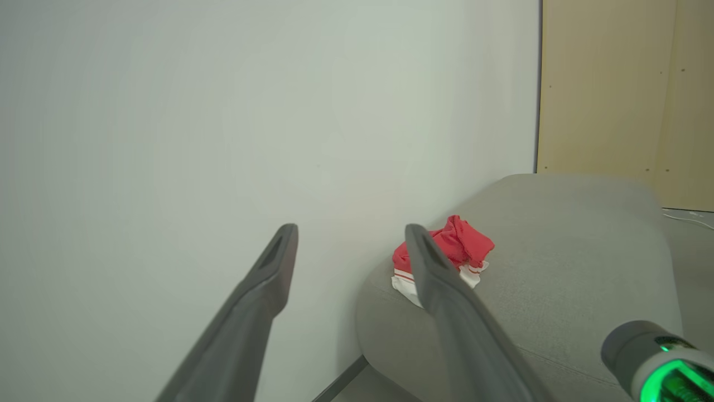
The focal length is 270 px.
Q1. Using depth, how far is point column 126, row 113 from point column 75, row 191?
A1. approx. 4.8 inches

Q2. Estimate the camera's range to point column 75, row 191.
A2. approx. 13.4 inches

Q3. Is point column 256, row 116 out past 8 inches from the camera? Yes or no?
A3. yes

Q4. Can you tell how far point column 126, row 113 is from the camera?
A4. approx. 14.5 inches

